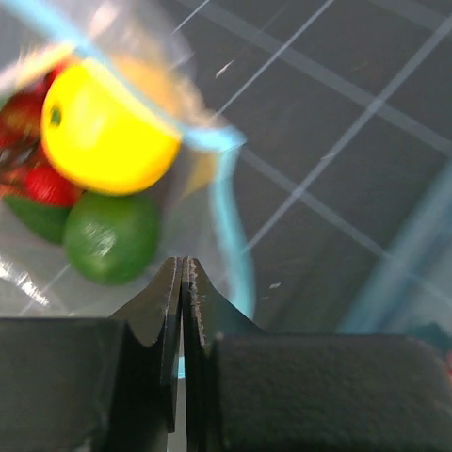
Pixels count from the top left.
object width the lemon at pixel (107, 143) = 77 mm
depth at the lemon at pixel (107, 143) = 200 mm
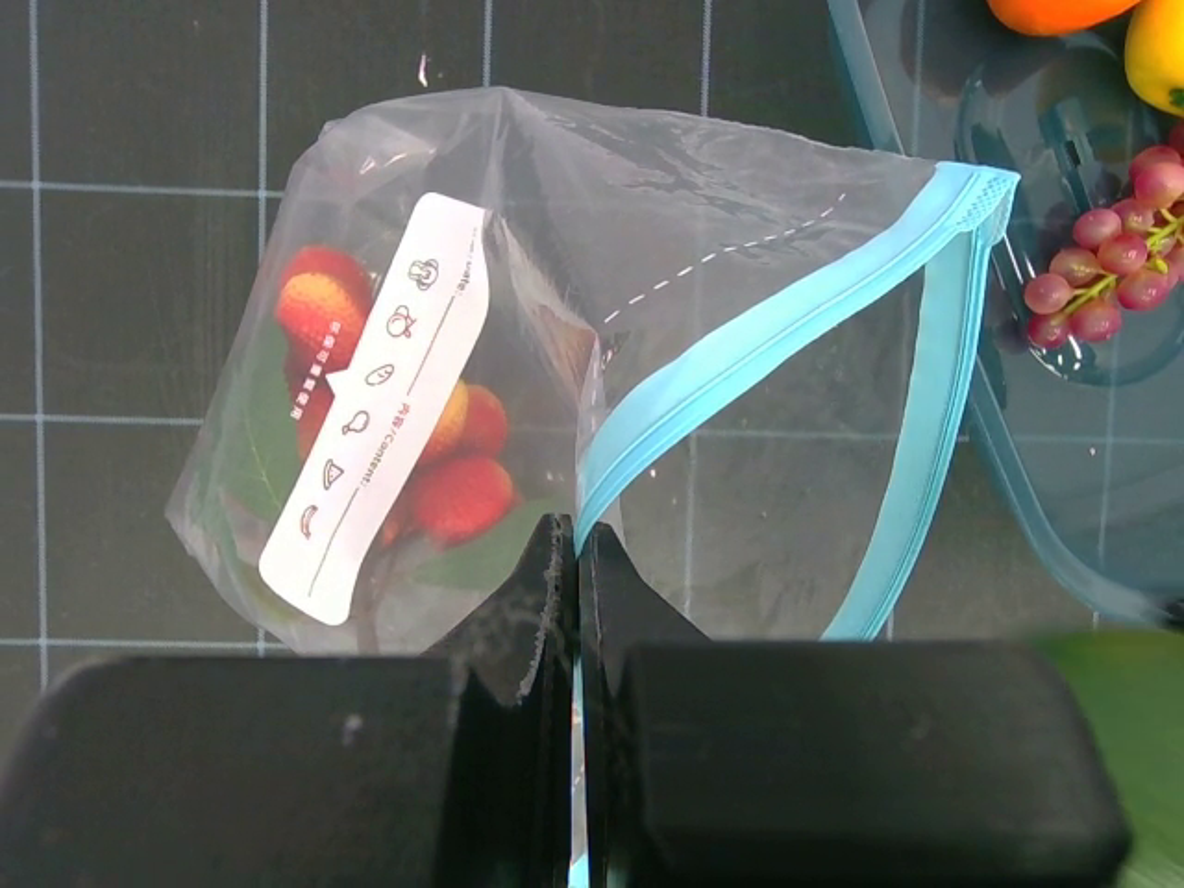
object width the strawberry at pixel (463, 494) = 49 mm
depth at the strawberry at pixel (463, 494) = 345 mm
